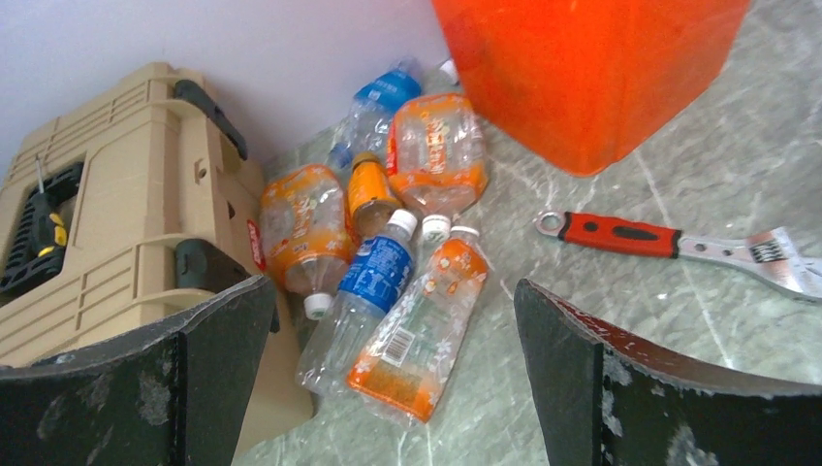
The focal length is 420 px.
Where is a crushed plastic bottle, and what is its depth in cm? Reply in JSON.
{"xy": [378, 277], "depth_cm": 42.2}
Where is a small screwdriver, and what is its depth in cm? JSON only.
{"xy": [49, 237], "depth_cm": 36.3}
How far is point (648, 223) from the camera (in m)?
0.42
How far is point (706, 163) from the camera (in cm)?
43.2
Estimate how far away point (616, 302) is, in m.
0.39
